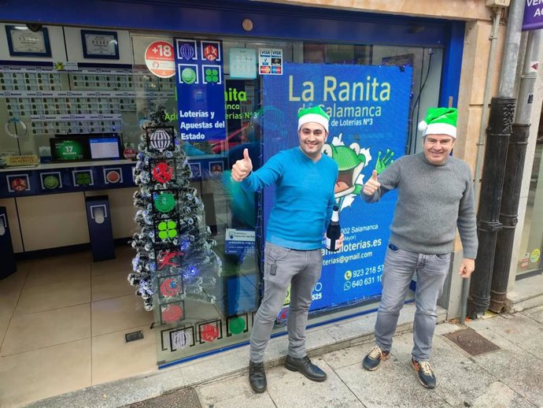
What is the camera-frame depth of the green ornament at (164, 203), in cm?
320.5
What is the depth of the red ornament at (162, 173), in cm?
312.2
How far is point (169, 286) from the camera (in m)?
3.361
